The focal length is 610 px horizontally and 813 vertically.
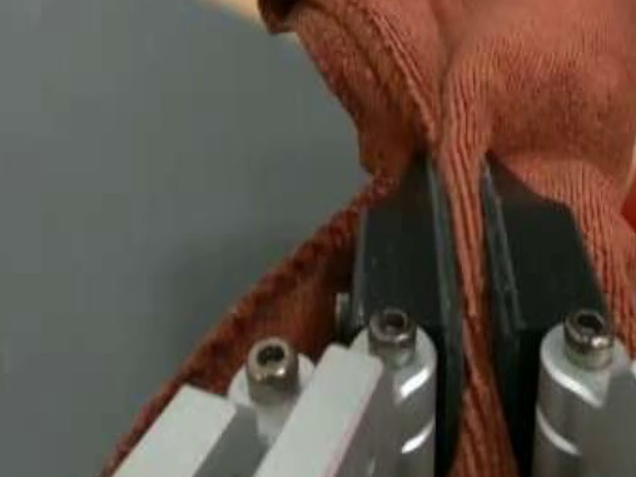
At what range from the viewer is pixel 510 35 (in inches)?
5.70

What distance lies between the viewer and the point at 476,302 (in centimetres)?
10.5

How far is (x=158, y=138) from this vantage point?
358 mm

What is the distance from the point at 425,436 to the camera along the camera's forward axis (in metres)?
0.09

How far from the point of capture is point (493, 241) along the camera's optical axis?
10.6cm

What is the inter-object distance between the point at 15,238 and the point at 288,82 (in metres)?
0.19

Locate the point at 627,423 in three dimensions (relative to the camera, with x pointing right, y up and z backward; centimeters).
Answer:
(3.9, -1.8, -7.5)

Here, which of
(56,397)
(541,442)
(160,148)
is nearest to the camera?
(541,442)

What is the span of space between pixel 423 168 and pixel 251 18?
1.229 ft

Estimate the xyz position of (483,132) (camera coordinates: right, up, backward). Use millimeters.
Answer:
(37, 18, -132)

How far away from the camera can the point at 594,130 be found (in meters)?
0.15

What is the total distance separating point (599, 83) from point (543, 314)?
77 mm

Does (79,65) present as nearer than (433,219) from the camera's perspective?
No

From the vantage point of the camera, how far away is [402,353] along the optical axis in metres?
0.09

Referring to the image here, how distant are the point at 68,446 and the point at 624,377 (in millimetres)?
213

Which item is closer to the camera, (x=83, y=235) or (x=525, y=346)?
(x=525, y=346)

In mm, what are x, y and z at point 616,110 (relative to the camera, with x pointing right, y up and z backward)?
(78, 25, -149)

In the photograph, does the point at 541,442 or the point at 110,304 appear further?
the point at 110,304

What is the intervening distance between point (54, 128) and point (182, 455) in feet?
1.00

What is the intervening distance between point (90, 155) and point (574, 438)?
0.30 meters

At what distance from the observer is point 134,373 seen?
0.861 feet

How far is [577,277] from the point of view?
0.10 metres

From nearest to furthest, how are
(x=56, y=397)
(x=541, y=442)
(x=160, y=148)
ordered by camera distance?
(x=541, y=442)
(x=56, y=397)
(x=160, y=148)
